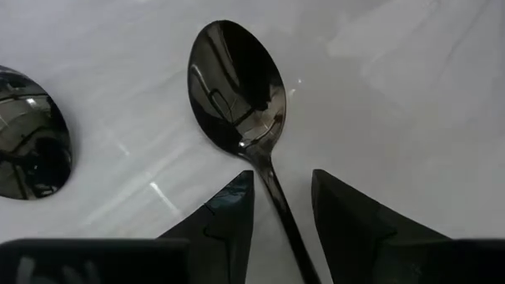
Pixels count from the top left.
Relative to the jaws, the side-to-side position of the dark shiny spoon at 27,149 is 9.0 centimetres left.
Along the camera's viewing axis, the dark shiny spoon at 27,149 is 9.5 centimetres out.
